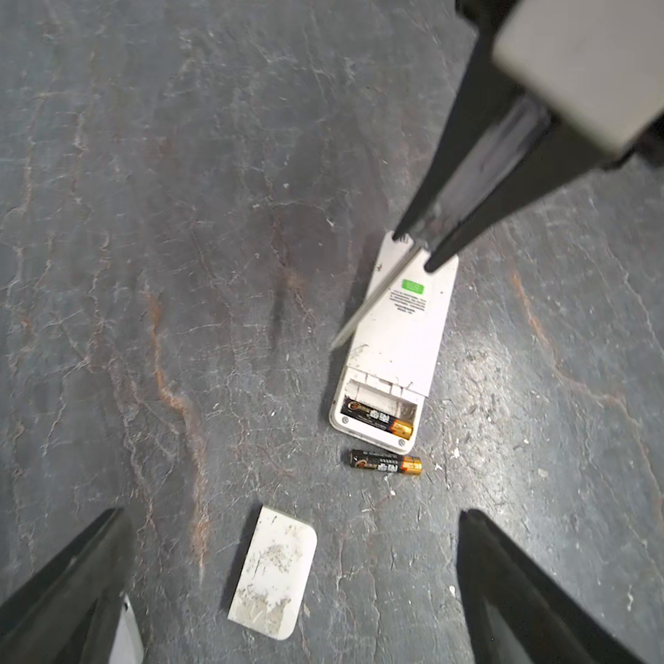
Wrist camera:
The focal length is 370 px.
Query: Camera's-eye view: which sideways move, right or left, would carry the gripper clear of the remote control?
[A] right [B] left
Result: B
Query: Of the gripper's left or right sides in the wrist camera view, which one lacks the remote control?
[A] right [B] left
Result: B
